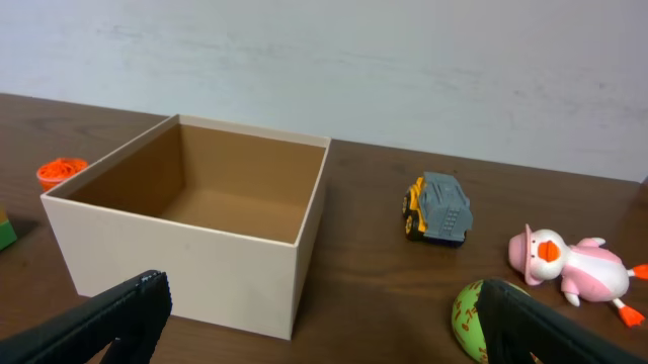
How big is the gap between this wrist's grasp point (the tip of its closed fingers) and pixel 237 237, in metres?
0.13

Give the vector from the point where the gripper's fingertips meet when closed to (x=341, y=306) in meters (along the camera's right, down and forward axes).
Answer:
(0.019, 0.079, 0.202)

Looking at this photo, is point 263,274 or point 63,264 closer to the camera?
point 263,274

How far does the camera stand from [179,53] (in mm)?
558

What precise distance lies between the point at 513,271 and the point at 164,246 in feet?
1.15

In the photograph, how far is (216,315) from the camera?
257 millimetres

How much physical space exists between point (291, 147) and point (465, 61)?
0.33m

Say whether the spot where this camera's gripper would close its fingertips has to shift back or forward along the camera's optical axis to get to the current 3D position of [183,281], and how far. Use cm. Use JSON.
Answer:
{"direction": "forward", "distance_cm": 14.6}

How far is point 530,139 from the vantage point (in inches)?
22.35

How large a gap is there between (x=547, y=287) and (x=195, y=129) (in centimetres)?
42.1

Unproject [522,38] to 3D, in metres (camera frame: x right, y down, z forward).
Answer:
(0.304, -0.214, 0.491)

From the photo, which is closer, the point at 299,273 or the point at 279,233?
the point at 299,273

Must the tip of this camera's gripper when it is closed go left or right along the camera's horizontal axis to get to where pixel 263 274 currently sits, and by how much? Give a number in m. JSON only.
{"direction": "left", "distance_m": 0.039}

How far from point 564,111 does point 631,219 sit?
18.9 cm

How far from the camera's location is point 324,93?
22.27 inches

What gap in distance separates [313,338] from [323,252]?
0.10 m

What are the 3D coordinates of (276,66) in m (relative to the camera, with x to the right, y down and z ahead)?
(-0.074, -0.192, 0.551)

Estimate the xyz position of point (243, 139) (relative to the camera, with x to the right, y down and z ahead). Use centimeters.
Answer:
(-9.0, -4.8, 38.1)

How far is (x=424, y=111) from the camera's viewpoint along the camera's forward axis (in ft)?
1.85

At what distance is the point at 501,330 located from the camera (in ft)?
0.27

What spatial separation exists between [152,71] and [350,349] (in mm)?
562

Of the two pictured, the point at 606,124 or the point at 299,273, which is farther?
the point at 606,124

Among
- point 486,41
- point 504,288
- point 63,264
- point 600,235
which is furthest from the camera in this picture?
point 486,41

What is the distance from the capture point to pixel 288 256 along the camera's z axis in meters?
0.21

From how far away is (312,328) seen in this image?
27.4 cm

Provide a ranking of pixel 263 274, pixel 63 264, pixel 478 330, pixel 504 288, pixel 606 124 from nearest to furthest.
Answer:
pixel 504 288 < pixel 263 274 < pixel 478 330 < pixel 63 264 < pixel 606 124

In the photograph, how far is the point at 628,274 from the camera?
1.048 ft
